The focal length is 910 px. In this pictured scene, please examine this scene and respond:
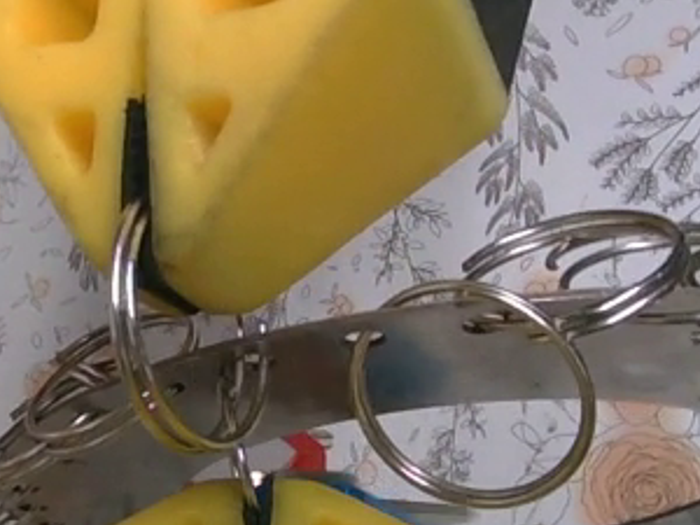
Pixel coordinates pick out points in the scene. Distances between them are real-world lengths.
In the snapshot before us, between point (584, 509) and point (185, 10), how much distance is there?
259 mm

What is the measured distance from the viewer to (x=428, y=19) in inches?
3.07

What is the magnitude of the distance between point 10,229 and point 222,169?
387 mm

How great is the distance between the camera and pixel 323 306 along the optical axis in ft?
1.173

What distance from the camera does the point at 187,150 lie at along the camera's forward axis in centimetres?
7.6

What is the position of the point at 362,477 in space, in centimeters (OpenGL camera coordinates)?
(0.3, -7.4, -32.4)

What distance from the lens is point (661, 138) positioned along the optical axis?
1.130 ft

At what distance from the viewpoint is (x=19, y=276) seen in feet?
1.359

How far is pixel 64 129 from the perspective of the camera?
0.082 metres

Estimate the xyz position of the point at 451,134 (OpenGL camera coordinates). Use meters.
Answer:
(0.010, 0.013, -0.092)

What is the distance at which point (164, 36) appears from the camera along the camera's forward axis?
0.251ft

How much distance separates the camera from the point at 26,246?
1.382 ft

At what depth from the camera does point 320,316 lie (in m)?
0.356

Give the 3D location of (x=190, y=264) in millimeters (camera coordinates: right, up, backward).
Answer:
(-14, 0, -79)

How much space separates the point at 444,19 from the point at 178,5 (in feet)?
0.076
